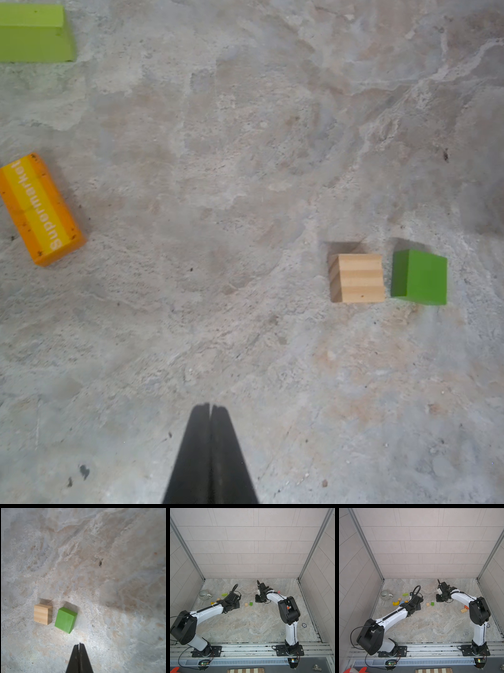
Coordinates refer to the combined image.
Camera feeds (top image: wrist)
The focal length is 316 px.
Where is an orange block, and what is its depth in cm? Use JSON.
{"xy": [36, 208], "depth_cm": 18.5}
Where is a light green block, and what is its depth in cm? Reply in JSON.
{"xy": [17, 31], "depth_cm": 19.2}
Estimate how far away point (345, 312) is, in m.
0.214
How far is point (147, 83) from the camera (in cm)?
22.5
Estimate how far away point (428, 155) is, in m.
0.246
